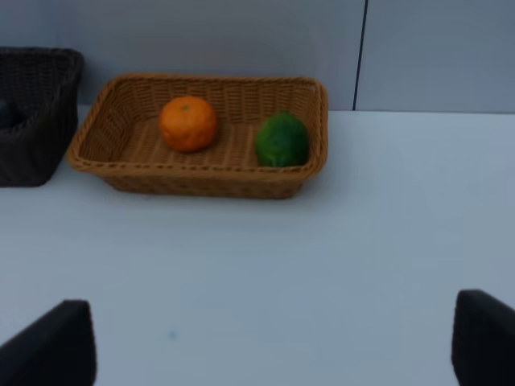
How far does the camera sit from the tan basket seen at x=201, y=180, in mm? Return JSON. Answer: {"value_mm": 540}
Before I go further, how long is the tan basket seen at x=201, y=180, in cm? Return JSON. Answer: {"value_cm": 29.6}
